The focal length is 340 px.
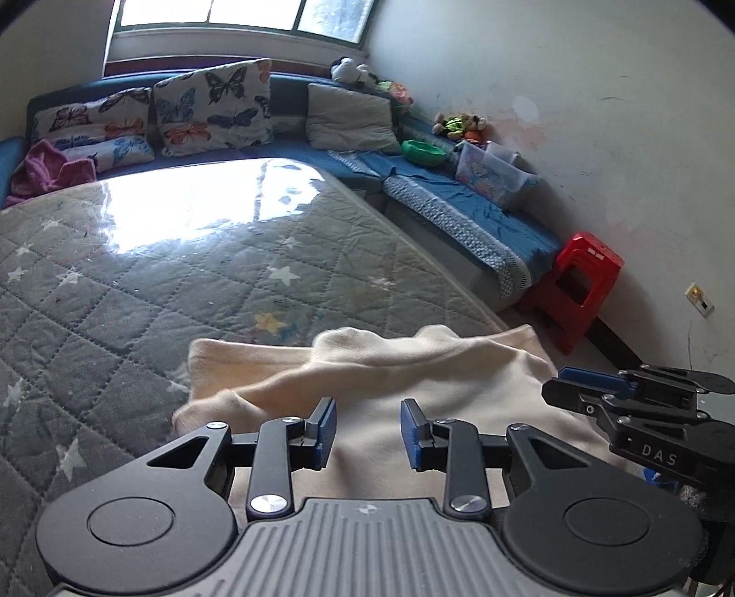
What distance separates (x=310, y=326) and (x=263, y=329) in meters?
0.03

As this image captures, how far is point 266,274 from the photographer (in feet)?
0.90

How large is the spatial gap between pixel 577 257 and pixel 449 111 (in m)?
1.38

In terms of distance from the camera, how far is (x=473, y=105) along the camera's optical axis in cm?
183.6

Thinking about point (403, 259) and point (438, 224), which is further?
point (438, 224)

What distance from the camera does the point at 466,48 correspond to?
1.70m

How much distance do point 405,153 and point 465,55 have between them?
0.94 metres

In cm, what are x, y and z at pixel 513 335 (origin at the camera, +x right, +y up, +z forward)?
(12.5, -1.1, 27.9)

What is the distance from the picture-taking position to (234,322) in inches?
8.93

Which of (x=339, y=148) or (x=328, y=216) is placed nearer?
(x=328, y=216)

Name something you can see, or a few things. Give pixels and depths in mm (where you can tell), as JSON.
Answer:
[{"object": "pink cloth", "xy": [46, 170]}, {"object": "red plastic stool", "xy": [579, 285], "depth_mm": 1444}, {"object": "glass-topped table", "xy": [138, 276]}, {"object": "cream garment", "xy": [368, 368], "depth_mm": 188}]

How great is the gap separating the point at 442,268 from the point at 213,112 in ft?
5.17

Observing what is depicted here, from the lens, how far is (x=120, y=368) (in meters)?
0.17

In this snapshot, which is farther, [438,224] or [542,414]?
[438,224]

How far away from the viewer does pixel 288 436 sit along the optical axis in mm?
96

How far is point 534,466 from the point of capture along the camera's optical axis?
2.71 inches

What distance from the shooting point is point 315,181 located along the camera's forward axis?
45.1cm

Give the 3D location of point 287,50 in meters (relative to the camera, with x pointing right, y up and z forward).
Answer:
(-0.620, 2.071, 1.925)
